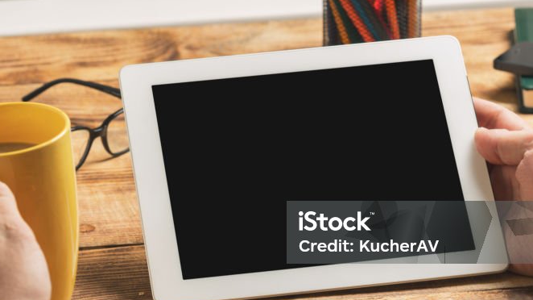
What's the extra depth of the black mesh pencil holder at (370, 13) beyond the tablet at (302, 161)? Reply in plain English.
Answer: The gap is 6.5 in.
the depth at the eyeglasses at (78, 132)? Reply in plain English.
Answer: Around 45.0 in.
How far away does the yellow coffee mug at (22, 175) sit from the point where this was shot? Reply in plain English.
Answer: It's roughly 34.5 in from the lens.
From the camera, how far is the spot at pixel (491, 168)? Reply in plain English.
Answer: I'd estimate 38.8 in.
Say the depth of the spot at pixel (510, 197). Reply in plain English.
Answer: 38.3 in.
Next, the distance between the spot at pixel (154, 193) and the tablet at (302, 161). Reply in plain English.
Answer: Around 4.1 in, point to point.
